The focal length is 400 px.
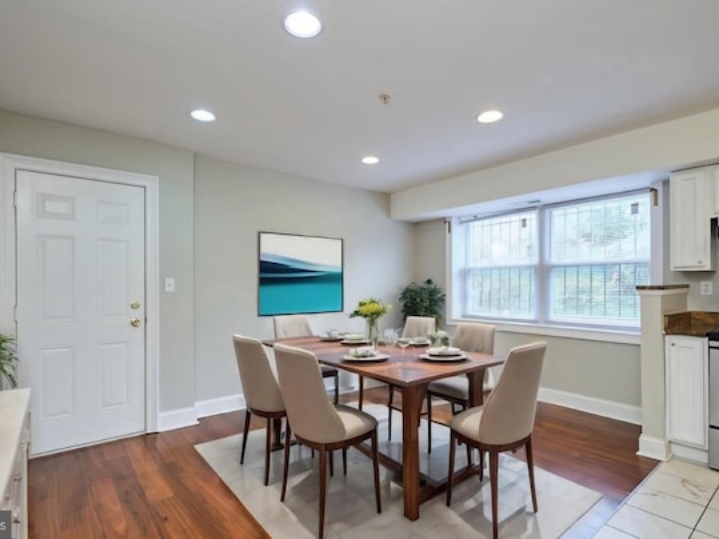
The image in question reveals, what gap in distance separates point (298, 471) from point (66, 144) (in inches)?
117

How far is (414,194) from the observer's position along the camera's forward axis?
5.06 meters

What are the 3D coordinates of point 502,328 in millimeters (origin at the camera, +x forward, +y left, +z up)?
(4680, -1671, -696)

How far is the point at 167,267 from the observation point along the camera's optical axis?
11.4ft

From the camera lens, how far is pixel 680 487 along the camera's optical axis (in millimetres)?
2524

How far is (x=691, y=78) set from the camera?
7.68 ft

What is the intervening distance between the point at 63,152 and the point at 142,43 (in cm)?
155

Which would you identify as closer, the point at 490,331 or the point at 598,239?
the point at 490,331

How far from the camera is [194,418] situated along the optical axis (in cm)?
356

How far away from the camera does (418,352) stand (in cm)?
287

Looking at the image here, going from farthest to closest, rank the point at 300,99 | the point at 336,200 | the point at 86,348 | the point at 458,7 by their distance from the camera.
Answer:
1. the point at 336,200
2. the point at 86,348
3. the point at 300,99
4. the point at 458,7

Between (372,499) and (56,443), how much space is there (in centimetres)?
245

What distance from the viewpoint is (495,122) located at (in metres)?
2.97

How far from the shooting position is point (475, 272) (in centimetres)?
521

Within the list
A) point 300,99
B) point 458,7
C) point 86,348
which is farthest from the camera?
point 86,348

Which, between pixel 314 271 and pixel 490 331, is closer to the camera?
pixel 490 331

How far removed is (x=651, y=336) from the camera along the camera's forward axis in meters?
3.08

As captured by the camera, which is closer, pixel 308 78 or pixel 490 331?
pixel 308 78

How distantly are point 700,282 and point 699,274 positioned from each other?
0.21 feet

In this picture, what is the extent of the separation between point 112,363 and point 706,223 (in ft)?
15.4

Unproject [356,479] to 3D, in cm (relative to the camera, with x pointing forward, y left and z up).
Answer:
(261, 2, -138)

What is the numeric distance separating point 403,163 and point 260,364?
2486 millimetres

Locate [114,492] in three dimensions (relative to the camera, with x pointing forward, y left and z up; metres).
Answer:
(2.40, 1.52, -1.38)
